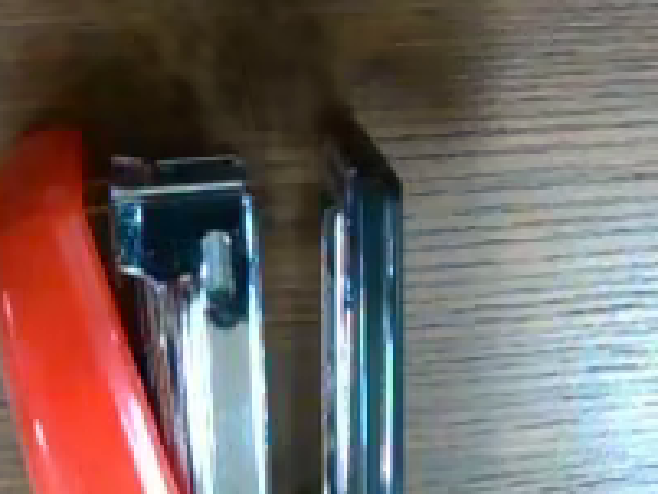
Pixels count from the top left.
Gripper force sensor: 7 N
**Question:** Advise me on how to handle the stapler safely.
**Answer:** Hold it by its outer body and keep fingers away from the end where staples come out.

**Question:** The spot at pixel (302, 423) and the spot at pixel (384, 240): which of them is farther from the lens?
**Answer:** the spot at pixel (302, 423)

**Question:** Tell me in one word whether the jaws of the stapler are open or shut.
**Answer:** Open

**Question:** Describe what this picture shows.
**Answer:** A close-up of a stapler with a red top cover and shiny metal parts, lying on its side on a wood-grain surface.

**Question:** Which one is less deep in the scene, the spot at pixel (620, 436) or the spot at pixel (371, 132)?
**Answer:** the spot at pixel (371, 132)

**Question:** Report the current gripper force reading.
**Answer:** The gripper force sensor reads 7 N.

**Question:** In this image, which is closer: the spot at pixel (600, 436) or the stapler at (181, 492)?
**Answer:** the stapler at (181, 492)

